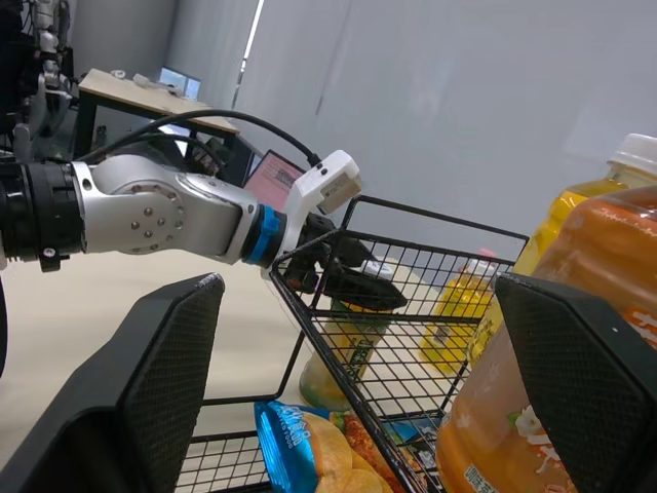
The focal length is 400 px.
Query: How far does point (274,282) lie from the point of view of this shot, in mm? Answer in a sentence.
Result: Point (274,282) lies at roughly 217 mm from the camera.
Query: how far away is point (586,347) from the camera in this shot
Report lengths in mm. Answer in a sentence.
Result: Point (586,347) is at a depth of 69 mm.
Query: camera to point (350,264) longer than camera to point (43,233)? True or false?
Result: true
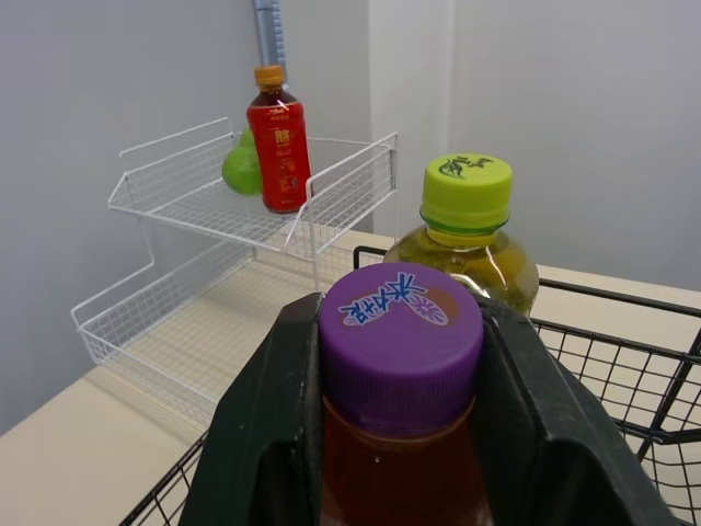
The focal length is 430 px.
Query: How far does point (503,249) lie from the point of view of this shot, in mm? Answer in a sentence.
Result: Point (503,249) lies at roughly 157 mm from the camera.
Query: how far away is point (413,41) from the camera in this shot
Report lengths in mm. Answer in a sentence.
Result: Point (413,41) is at a depth of 891 mm.
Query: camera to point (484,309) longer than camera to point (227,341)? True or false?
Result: false
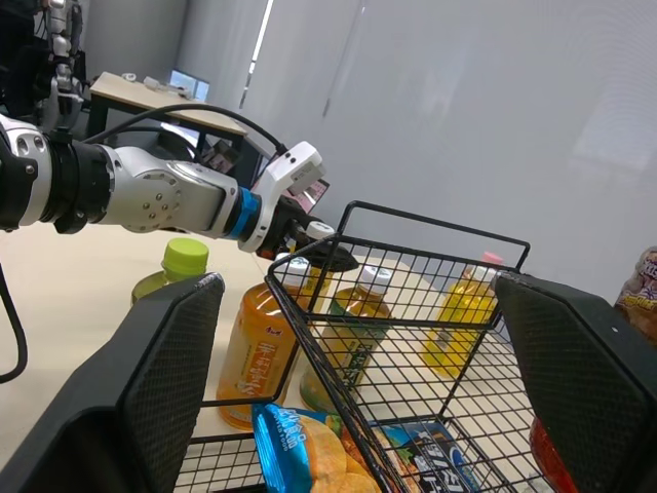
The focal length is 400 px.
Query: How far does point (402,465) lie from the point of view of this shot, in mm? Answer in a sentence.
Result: Point (402,465) lies at roughly 258 mm from the camera.
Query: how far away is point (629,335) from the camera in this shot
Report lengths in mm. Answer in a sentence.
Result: Point (629,335) is at a depth of 66 mm.
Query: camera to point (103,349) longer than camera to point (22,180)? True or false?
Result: false
